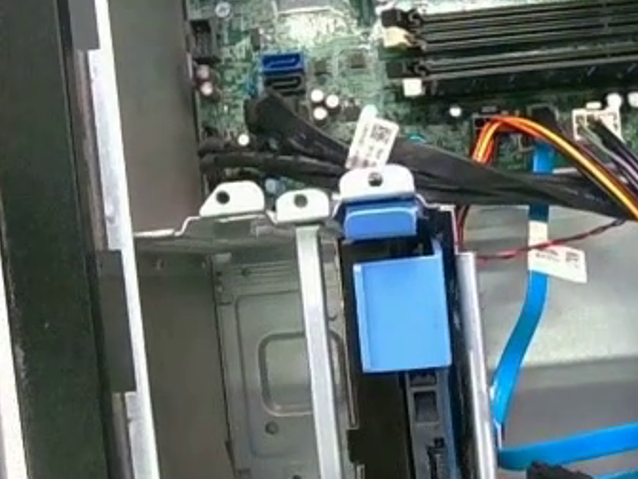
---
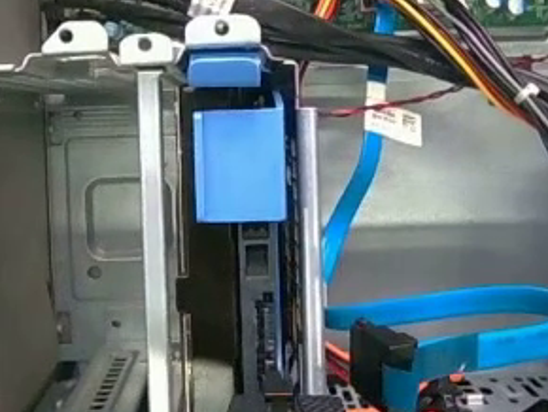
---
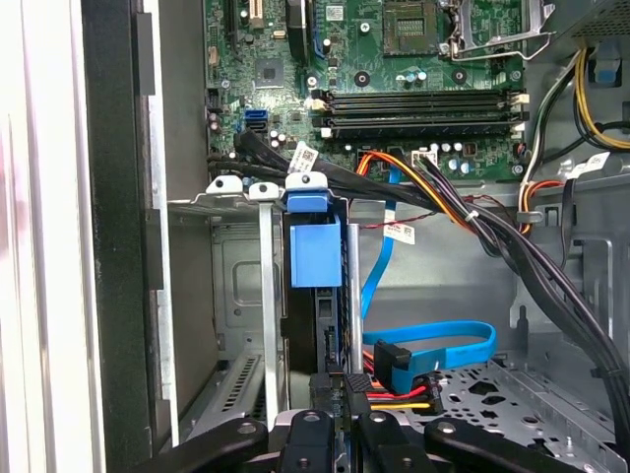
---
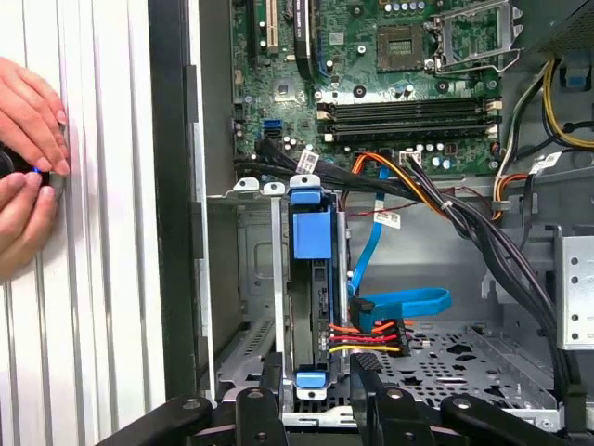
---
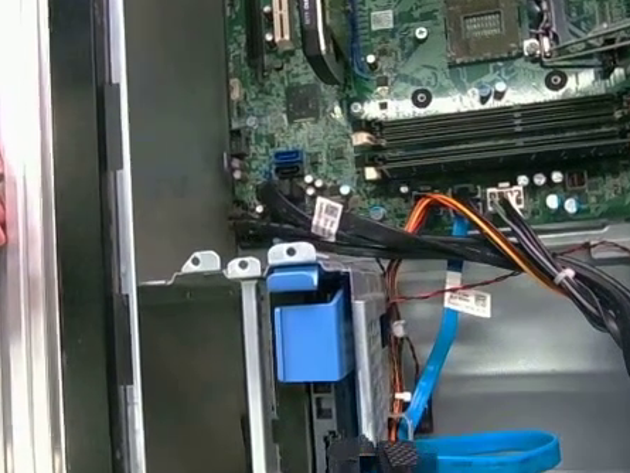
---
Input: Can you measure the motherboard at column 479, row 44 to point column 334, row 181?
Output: 11.5 cm
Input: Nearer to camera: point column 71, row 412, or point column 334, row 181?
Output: point column 71, row 412
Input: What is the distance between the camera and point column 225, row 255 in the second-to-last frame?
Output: 32.1 cm
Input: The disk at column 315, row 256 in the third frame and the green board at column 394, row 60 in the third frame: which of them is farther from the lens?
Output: the green board
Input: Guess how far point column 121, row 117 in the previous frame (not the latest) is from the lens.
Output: 39.0 cm
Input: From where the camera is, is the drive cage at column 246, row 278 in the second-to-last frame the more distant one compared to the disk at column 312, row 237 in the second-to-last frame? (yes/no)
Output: yes
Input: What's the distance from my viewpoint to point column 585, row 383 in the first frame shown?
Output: 32.3 cm
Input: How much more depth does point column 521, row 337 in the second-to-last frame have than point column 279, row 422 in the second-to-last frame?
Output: 21.4 cm
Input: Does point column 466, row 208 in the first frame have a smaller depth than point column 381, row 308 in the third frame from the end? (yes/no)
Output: yes
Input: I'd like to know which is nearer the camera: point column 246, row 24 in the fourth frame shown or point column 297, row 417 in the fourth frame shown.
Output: point column 297, row 417 in the fourth frame shown
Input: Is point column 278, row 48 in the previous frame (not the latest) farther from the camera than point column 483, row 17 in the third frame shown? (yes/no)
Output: yes
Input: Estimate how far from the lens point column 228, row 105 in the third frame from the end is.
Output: 30.1 cm
